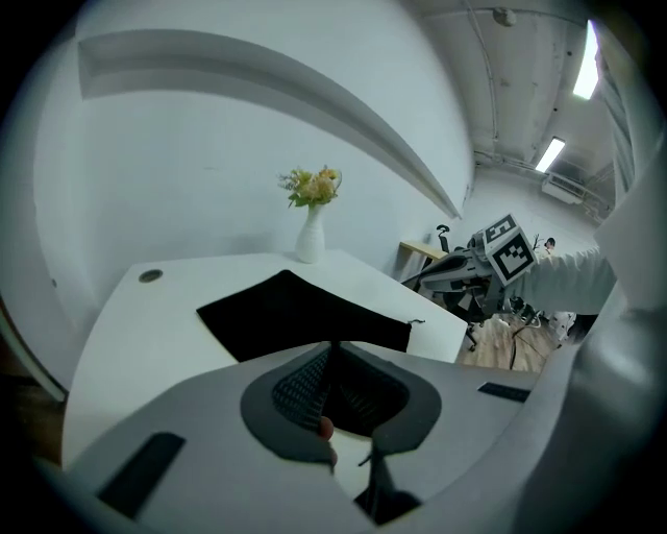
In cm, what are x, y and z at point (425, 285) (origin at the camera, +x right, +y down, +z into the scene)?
(16.4, 3.6, 25.9)

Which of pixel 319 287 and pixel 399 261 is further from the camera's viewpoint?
pixel 399 261

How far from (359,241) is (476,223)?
380.2cm

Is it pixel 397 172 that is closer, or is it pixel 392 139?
pixel 392 139

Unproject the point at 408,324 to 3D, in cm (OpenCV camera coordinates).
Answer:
(16.4, 13.3, 32.1)

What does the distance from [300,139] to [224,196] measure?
41.2cm

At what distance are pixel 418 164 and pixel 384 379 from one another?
1575 millimetres

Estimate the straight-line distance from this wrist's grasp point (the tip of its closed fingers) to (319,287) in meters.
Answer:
0.278

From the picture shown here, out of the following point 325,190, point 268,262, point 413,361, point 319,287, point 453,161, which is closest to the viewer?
point 413,361

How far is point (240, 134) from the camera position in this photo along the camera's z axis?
17.05 inches

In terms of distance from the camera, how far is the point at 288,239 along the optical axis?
0.770 m

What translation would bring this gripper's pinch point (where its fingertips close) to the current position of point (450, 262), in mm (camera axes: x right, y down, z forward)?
(217, -59, 155)

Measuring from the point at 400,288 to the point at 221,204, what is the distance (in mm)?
723

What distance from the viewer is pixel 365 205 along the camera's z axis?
103.8 cm

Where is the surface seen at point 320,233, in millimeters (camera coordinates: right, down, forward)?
(-46, -107, 513)

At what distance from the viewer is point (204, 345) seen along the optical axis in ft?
0.589

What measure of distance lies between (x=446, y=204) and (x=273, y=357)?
3.224 m

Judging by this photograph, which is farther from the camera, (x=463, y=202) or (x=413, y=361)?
(x=463, y=202)

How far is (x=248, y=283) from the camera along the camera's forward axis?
13.98 inches

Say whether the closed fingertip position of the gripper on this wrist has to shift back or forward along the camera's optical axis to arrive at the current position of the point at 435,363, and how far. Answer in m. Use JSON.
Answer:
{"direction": "back", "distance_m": 0.044}

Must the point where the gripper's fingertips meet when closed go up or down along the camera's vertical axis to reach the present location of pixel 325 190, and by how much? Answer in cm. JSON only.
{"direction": "up", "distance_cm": 27.2}

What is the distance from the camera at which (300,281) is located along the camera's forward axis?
394mm

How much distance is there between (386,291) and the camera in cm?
45.5

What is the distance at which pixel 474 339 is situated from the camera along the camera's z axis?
1192mm

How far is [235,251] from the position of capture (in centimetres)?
62.0

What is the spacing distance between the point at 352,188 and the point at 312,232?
577 mm

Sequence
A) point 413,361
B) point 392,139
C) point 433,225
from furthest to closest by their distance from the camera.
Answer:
point 433,225 → point 392,139 → point 413,361
